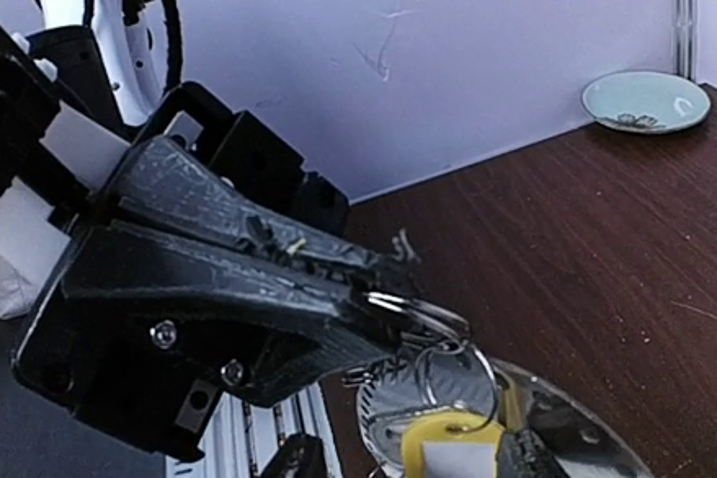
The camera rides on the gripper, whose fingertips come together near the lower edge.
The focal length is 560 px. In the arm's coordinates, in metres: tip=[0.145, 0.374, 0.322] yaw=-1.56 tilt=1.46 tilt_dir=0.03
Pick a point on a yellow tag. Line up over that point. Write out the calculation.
Yellow tag: at (448, 457)
Going straight down, the gripper lands at: (414, 464)
Error right in the image ≈ 0.006 m
Error up in the image ≈ 0.001 m
Image right, in the arm's axes = (cos(yaw), sin(yaw)) = (cos(-1.56), sin(-1.56)) = (0.011, -1.000)
Image up, in the arm's axes = (-sin(yaw), cos(yaw)) = (1.000, 0.011)
Move = error right × image right + error up × image up = 0.006 × (0.011, -1.000) + 0.001 × (1.000, 0.011) = (0.001, -0.006) m
Target = tip + move = (0.145, 0.374) + (0.001, -0.006) = (0.146, 0.368) m
Distance to move = √(0.001² + (-0.006)²) = 0.006 m
Lined up before moving (within 0.02 m)? 0.006 < 0.02, so yes
